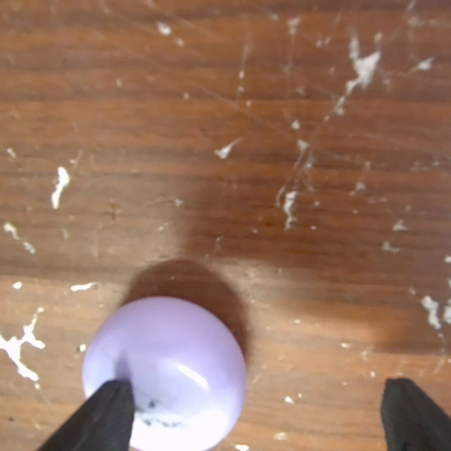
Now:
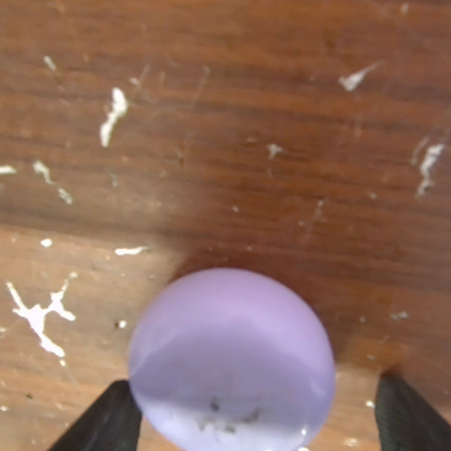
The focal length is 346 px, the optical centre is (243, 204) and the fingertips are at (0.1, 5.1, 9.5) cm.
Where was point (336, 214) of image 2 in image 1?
[231, 247]
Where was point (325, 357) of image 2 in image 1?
[238, 361]
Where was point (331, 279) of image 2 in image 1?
[237, 297]
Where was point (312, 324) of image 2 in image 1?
[225, 335]
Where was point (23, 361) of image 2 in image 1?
[5, 388]
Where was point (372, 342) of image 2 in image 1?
[278, 346]
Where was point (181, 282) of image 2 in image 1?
[120, 309]
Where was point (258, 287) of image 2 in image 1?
[177, 308]
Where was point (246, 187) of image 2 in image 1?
[163, 231]
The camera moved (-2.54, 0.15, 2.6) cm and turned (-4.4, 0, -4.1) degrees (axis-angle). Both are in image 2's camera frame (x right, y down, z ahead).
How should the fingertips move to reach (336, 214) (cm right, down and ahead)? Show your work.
Match in image 1: (231, 247)
Lens distortion: small
With the camera's turn undone = (231, 247) rotated by (4.4, 0, 4.1) degrees = (229, 219)
Parallax in x = 229 - 336 = -107 px
Pixels from centre = 229 - 243 = -14 px
Depth = (focal length * move right - pixels from centre * move ahead) / parallax = (346 * (-2.54) - (-14) * 2.6) / (-107) = (-878.84 - (-36.4)) / (-107) = -842.44 / (-107) = 7.9 cm
Right of the camera = (x - centre x) * depth / focal length = (336 - 243) * 7.9 / 346 = 2.1 cm
Down from the camera = (y - centre y) * depth / focal length = (214 - 204) * 7.9 / 346 = 0.2 cm
Offset = (right, down, depth) - fingertips = (2.1, 0.2, 7.9) - (0.1, 5.1, 9.5) = (2.0, -4.9, -1.6) cm
Between the fingers? no
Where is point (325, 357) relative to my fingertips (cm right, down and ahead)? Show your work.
Match in image 1: (238, 361)
Lens distortion: small
With the camera's turn undone = (238, 361) rotated by (4.4, 0, 4.1) degrees = (228, 329)
Parallax in x = 228 - 325 = -97 px
Pixels from centre = 228 - 243 = -15 px
Depth = (focal length * move right - pixels from centre * move ahead) / parallax = (346 * (-2.54) - (-15) * 2.6) / (-97) = (-878.84 - (-39)) / (-97) = -839.84 / (-97) = 8.7 cm
Right of the camera ~ 2.0 cm
Down from the camera ~ 3.6 cm
Offset = (right, down, depth) - fingertips = (2.0, 3.6, 8.7) - (0.1, 5.1, 9.5) = (1.9, -1.5, -0.8) cm
Between the fingers? maybe
